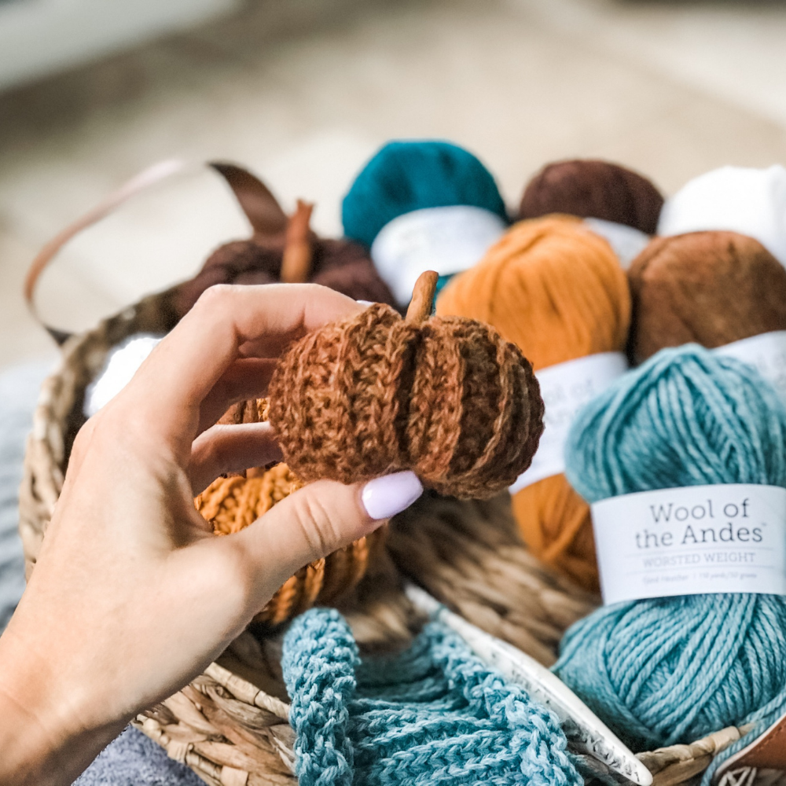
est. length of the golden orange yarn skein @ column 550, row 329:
12.6 cm
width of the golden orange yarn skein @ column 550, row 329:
6.5 cm
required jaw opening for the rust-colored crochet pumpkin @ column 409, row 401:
6.6 cm
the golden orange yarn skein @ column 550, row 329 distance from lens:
44.4 cm
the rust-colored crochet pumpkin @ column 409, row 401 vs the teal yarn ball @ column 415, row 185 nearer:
The rust-colored crochet pumpkin
